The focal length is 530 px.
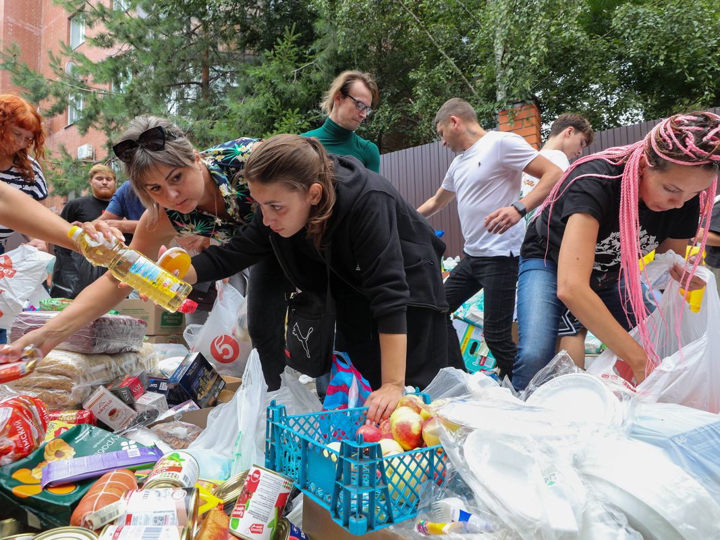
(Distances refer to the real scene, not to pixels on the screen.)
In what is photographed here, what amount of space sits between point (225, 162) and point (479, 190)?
1.61 meters

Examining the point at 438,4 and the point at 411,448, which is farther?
the point at 438,4

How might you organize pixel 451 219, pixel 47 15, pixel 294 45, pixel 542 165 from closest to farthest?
1. pixel 542 165
2. pixel 451 219
3. pixel 294 45
4. pixel 47 15

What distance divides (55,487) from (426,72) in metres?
9.97

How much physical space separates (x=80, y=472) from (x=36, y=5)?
20260 millimetres

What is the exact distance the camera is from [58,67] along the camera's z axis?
8982 mm

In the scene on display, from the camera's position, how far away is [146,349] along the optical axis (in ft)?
8.77

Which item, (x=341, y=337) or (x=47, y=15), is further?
(x=47, y=15)

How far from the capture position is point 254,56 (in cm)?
1032

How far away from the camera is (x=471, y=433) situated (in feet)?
3.59

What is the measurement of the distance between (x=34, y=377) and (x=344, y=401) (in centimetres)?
129

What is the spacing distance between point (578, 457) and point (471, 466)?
22cm

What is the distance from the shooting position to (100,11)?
360 inches

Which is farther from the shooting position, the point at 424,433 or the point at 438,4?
the point at 438,4

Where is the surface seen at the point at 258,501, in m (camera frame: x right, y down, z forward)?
(-0.21, 0.49, 1.11)

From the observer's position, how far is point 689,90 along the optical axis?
10595mm

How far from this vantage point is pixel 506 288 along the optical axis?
2810 mm

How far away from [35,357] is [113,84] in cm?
927

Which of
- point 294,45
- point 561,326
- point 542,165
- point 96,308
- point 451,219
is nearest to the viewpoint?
point 96,308

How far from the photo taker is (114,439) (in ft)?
4.96

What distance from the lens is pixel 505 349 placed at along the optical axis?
2.75m

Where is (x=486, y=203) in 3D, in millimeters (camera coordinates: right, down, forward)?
(722, -378, 3013)

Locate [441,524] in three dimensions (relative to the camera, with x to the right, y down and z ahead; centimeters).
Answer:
(16, 49, 101)
